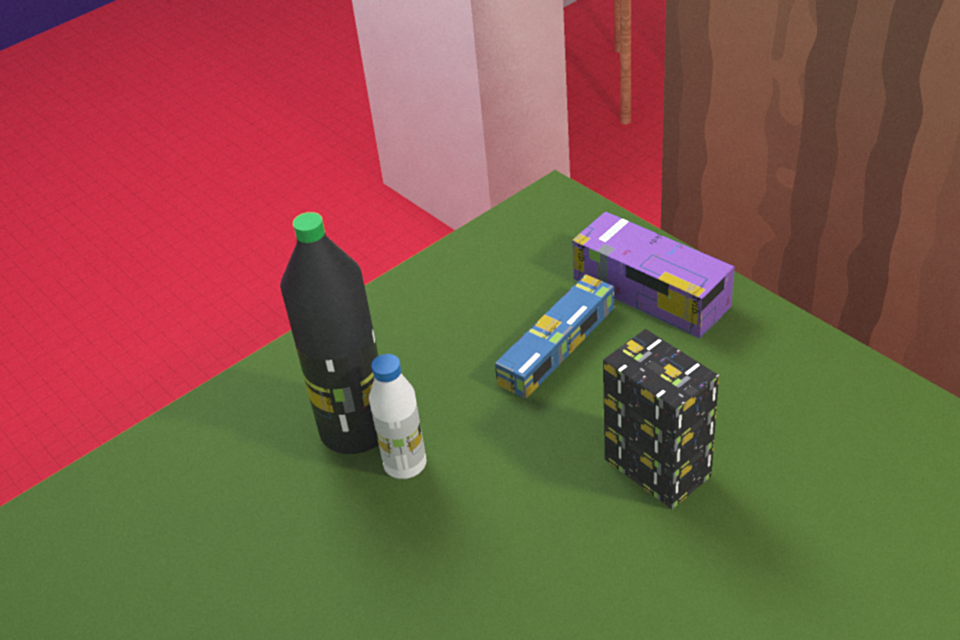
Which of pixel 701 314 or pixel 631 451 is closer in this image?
pixel 631 451

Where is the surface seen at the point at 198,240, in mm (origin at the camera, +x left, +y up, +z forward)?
(711, 201, 2960)

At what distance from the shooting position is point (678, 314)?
146.4cm

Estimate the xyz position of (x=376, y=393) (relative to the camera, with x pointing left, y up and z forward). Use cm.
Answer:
(11.1, -7.9, 126.1)

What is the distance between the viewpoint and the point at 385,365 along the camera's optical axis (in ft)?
4.090

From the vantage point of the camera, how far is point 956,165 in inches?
59.31

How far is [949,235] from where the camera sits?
61.91 inches

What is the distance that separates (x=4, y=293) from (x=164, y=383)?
582 millimetres

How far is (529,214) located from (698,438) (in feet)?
1.796

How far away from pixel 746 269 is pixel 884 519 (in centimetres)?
74.9

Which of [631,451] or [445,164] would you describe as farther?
[445,164]

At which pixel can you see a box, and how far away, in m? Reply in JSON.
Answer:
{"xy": [655, 273], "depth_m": 1.458}

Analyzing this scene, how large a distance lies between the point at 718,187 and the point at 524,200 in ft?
1.200

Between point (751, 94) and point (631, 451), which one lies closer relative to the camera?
point (631, 451)

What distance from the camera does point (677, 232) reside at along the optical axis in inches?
79.56

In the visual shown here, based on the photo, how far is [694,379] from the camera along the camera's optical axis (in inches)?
46.92

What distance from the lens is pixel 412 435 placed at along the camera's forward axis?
4.262ft

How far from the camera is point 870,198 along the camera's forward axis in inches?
64.81
